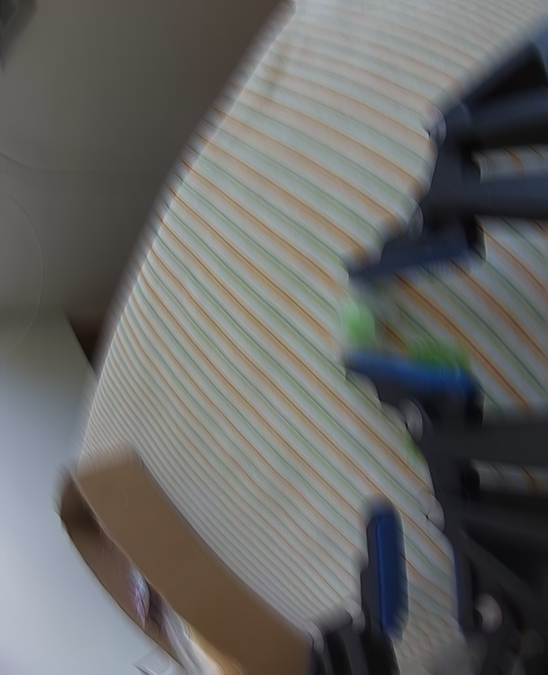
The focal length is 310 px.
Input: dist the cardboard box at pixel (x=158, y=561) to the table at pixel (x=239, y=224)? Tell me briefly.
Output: Straight line: 0.223 meters.
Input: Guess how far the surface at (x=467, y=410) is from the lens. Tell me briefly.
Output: Roughly 0.063 meters.
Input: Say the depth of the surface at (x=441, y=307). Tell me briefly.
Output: About 0.109 meters.
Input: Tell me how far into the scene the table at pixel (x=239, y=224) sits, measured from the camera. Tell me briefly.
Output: I'd estimate 0.152 meters.
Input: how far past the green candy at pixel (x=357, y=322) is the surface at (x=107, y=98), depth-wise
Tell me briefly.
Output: 0.191 meters.
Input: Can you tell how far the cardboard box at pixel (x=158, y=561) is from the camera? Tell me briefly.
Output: It's roughly 0.163 meters from the lens.
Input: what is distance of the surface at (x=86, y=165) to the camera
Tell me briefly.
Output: Maybe 0.367 meters.
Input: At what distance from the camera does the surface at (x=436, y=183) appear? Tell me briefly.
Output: Maybe 0.065 meters.
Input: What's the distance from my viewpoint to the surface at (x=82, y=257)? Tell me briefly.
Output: Depth: 0.491 meters.
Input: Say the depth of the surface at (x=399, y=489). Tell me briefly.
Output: About 0.124 meters from the camera.
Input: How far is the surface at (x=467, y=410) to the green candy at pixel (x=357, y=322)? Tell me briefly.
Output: That's roughly 0.057 meters.
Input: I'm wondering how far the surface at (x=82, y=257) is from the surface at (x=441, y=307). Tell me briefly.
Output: I get 0.590 meters.
